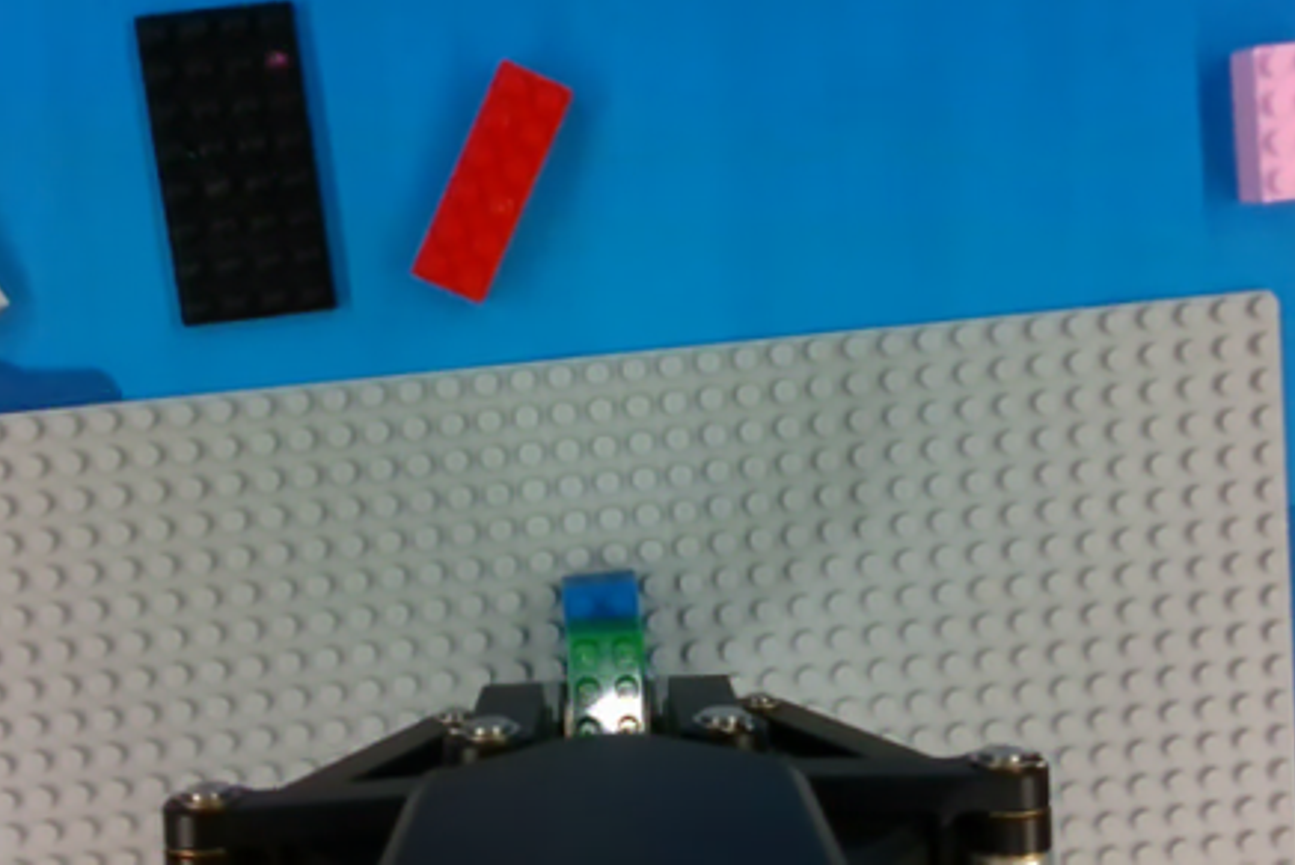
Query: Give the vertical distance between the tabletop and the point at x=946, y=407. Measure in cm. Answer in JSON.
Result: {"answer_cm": 0.0}
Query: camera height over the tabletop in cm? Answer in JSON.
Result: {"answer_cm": 28.5}
